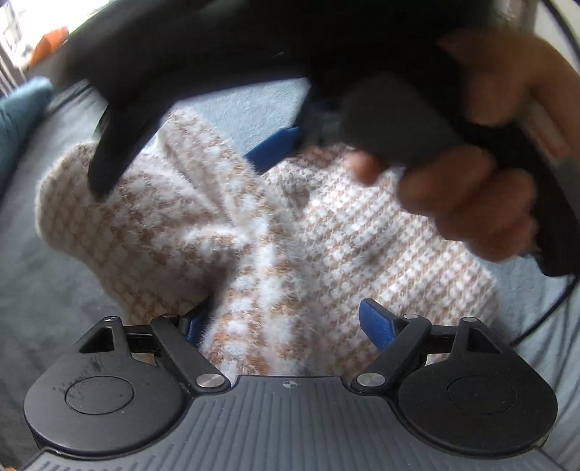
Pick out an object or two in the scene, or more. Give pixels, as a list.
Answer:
- grey blanket (54,290)
- brown-and-white checked garment (253,232)

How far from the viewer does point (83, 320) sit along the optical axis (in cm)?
22.2

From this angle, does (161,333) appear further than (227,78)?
Yes

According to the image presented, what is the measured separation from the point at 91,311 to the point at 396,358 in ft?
0.970

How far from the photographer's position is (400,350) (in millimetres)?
77

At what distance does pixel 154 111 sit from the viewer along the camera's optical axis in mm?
63

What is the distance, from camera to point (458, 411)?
0.043 meters

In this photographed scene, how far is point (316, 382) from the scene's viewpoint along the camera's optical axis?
0.062 metres

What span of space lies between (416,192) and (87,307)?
31.7cm

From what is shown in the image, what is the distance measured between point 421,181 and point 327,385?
0.065 meters

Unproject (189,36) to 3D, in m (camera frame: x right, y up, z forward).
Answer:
(-0.024, 0.048, 0.048)

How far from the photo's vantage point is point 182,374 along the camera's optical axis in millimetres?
65

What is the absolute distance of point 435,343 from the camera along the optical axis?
0.092 meters

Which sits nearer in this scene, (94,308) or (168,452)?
(168,452)

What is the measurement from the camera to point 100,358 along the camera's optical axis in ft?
0.201

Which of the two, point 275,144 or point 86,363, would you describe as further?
point 275,144

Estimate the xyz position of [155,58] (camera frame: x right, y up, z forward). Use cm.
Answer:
(-3.4, 4.5, 5.1)

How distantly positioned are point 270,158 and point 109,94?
0.108 m
